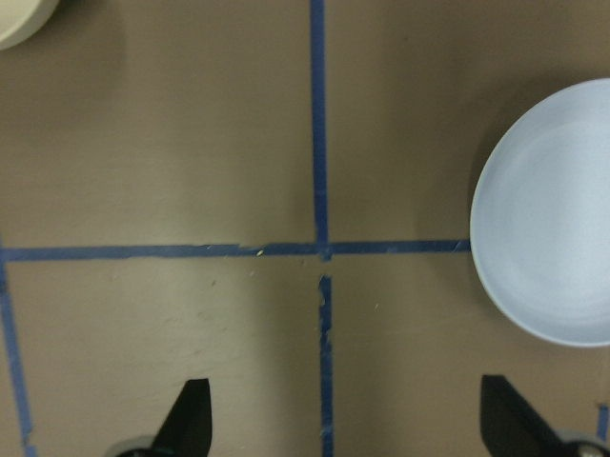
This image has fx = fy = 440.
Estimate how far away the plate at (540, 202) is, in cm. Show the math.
Actual size ≈ 17.1 cm
Edge pixels: (540, 103), (540, 336)
Size in pixels = 336 − 103 = 233 px
Distance from the camera = focal length × actual size / size in pixels = 440 × 17.1 / 233 = 32.3 cm
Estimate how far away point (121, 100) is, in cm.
30.7
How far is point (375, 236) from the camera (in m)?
0.338
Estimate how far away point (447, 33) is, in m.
0.314
